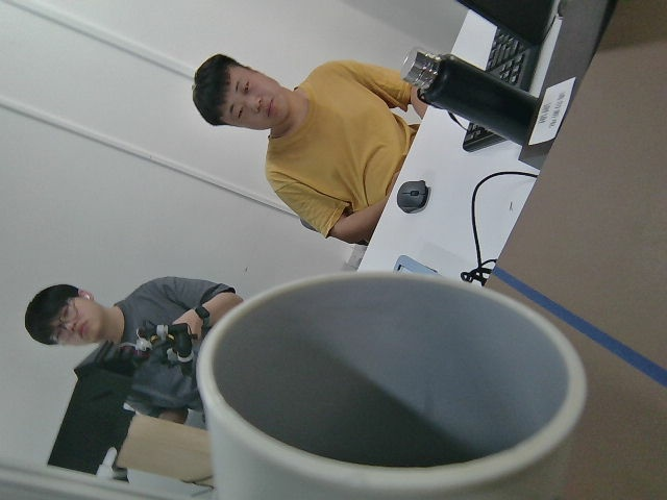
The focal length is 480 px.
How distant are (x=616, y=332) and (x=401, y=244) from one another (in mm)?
686

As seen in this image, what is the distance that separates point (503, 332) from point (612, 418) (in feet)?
0.934

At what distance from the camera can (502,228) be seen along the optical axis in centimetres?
73.1

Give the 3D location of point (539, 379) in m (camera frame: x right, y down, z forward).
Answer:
(0.053, 0.034, 0.124)

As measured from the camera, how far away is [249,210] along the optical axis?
2383 millimetres

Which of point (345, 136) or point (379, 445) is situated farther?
point (345, 136)

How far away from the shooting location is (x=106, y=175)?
2.211 metres

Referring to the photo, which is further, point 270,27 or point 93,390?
point 270,27

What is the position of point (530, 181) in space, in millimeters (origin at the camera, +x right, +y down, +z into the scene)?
(289, -98, 709)

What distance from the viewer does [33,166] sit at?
2.137 m

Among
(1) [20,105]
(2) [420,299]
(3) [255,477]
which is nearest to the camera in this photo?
(3) [255,477]

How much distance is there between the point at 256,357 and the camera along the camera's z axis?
129 millimetres

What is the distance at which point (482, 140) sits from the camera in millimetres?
859

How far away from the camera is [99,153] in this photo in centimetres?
218.5

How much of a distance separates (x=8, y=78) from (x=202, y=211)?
0.974 meters

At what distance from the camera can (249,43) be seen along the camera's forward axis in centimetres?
221.3

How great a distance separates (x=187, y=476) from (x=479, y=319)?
1.298 metres

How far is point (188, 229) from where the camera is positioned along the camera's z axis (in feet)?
7.676

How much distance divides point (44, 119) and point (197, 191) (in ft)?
2.331

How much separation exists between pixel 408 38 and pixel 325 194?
1268 mm

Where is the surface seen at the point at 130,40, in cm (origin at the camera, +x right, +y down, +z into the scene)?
(-89.4, -91.5, 211.1)

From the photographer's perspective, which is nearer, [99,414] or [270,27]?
[99,414]

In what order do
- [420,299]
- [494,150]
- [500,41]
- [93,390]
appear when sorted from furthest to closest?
[93,390] → [500,41] → [494,150] → [420,299]
